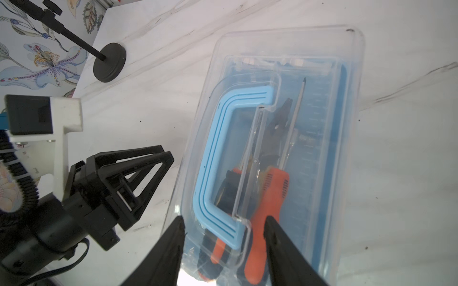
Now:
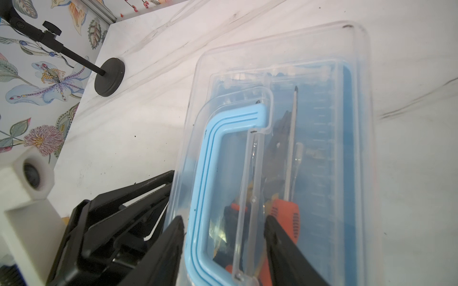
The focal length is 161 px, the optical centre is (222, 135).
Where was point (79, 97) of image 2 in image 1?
[74, 83]
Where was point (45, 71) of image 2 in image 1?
[38, 53]
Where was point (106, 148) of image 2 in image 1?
[109, 134]
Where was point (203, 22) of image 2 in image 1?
[209, 11]
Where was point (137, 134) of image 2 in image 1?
[143, 119]
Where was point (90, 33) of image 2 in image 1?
[85, 17]
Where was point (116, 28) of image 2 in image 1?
[113, 12]
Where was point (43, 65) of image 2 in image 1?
[36, 47]
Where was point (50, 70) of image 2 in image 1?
[43, 53]
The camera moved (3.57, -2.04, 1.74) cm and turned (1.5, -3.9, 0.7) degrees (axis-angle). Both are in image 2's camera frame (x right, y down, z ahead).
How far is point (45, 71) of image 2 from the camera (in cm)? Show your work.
Same point in image 1: (38, 53)
Lens distortion: small, but non-square pixels can throw off triangulation
Depth ≈ 48.9 cm
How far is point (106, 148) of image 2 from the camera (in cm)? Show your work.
Same point in image 1: (109, 134)
Lens distortion: small
With the camera's turn undone = (109, 134) rotated by (-1.5, 3.9, -0.7) degrees = (125, 139)
Disparity in x = 125 − 106 = 19 px
Pixels from centre = 125 − 222 = -97 px
Depth = (focal length × move right − pixels from centre × move ahead) / disparity = (161 × 3.57 − (-97) × 1.74) / 19 = (574.77 − (-168.78)) / 19 = 743.55 / 19 = 39.1 cm
